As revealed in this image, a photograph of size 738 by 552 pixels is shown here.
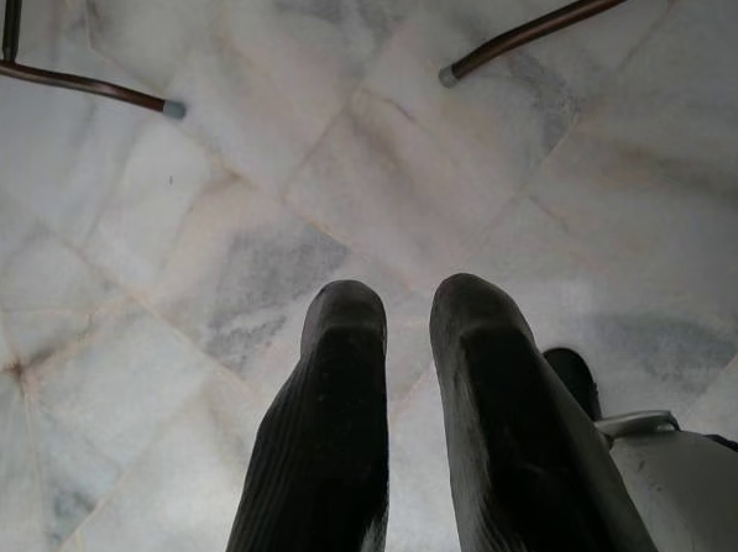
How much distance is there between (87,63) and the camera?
0.816 meters

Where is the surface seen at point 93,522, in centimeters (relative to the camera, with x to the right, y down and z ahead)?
(-40.0, 35.9, 73.0)

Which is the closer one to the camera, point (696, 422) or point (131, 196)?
point (696, 422)

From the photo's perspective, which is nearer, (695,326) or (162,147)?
(695,326)

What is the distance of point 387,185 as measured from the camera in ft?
2.155

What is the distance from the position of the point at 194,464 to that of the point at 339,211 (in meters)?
0.403

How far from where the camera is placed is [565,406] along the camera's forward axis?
0.212 ft

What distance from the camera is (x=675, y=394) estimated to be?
565 mm

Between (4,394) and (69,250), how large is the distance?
248mm

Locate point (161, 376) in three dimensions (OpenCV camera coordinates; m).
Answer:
(-0.296, 0.143, 0.720)

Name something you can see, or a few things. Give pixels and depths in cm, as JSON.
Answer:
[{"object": "pale tiled floor", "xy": [161, 250], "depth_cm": 73.5}]

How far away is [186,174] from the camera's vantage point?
0.732 meters

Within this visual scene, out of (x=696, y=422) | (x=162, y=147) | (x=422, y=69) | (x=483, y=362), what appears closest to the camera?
(x=483, y=362)

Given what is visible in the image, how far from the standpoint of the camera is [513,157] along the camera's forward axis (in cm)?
62.2

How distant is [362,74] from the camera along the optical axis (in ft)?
2.207

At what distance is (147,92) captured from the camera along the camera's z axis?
76.9cm

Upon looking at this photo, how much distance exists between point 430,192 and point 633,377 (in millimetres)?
327

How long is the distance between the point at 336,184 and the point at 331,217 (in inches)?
1.78
